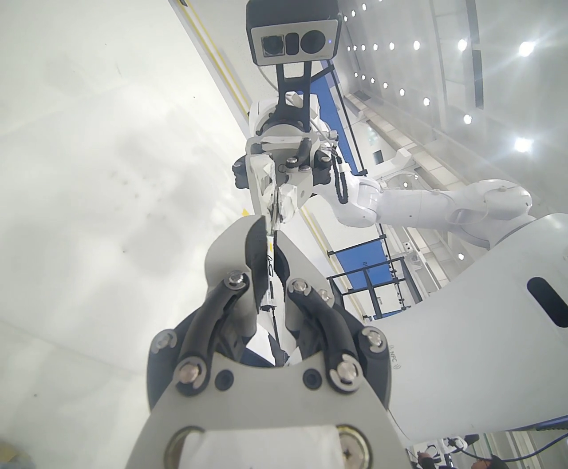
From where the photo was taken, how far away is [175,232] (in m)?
0.276

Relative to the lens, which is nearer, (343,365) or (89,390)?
(343,365)

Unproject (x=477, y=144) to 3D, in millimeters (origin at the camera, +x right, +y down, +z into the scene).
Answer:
(4550, -2033, 4467)

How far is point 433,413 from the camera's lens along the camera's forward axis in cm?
30.2

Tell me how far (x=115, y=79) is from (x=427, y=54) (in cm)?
739.9

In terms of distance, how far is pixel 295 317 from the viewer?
8.7 centimetres

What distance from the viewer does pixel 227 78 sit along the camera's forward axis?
2.517 metres

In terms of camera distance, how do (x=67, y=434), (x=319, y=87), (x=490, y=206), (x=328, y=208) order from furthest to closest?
1. (x=328, y=208)
2. (x=319, y=87)
3. (x=490, y=206)
4. (x=67, y=434)

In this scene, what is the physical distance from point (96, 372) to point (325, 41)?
1.010 ft

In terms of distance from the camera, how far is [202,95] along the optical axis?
46.5 centimetres

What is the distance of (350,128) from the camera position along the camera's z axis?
2767 mm

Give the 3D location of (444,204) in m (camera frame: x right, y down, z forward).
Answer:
(0.359, -0.065, 0.438)

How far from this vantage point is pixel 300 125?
0.223 metres

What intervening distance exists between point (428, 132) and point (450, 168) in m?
1.431

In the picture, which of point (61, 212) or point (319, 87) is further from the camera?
point (319, 87)

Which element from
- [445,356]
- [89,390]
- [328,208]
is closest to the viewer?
[89,390]

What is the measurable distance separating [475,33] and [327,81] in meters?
4.519

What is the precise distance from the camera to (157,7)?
1.297ft

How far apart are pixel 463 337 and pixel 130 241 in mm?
468

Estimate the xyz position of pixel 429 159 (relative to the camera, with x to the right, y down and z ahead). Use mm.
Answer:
(4387, -2129, 5862)

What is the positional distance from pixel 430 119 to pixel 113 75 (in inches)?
303.86

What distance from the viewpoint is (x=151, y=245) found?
0.779 feet
